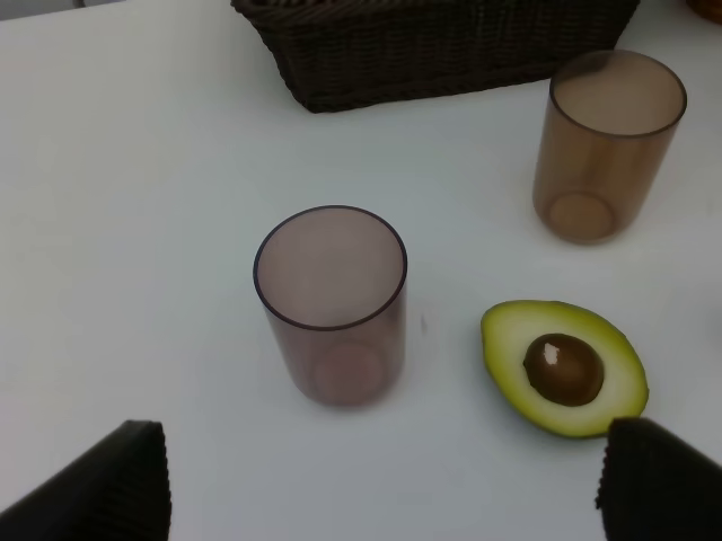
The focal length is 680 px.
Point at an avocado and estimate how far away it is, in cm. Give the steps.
Location: (565, 366)
Edge pixels: (487, 368), (642, 368)
Apparent size = 642 − 487 = 155 px
Physical size ≈ 7.6 cm
Depth = focal length × physical size / apparent size = 680 × 7.6 / 155 = 33.3 cm
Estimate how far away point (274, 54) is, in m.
0.48
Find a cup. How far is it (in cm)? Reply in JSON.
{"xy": [329, 304], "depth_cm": 39.5}
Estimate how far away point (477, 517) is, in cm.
34.6
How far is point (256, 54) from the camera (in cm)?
56.6
